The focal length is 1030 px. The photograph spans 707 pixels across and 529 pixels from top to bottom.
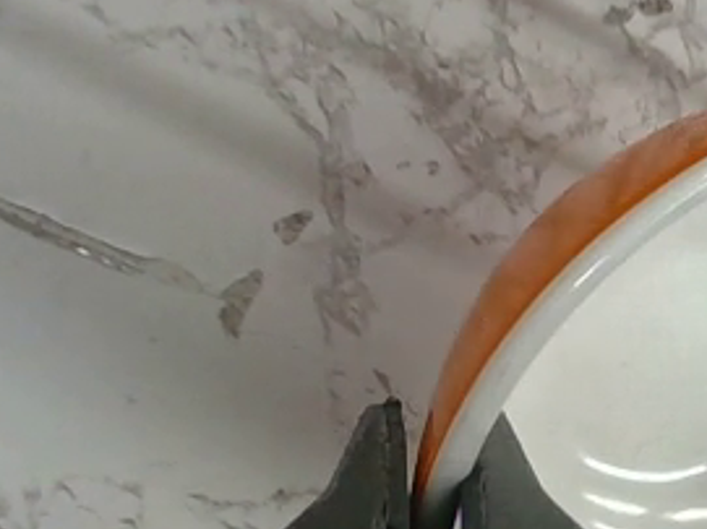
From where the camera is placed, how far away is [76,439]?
0.786 ft

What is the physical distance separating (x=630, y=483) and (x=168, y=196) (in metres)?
0.12

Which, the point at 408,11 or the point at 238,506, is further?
the point at 238,506

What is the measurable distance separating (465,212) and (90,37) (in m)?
0.09

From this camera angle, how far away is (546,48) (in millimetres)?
216

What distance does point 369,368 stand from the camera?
23.3 centimetres

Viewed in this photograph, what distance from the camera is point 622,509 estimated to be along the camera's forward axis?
163 mm

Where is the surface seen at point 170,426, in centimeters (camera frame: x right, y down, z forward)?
(-4.1, 3.7, 23.8)

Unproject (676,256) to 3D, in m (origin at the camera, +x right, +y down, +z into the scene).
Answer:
(0.050, -0.001, 0.154)

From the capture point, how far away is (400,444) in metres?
0.12

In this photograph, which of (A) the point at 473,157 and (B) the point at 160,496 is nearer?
(A) the point at 473,157

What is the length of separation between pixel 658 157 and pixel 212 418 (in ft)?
0.49

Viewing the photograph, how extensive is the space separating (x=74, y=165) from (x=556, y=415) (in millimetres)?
122

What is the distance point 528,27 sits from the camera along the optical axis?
0.21 m

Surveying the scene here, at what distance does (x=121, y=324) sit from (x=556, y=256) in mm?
145

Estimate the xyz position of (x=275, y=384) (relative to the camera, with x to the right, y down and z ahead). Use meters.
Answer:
(-0.017, 0.027, 0.235)

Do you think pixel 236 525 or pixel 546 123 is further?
pixel 236 525

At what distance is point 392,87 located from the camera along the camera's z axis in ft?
0.72

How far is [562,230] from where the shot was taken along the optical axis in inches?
4.47

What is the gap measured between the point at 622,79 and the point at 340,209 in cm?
6.7

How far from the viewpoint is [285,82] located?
22.0 cm
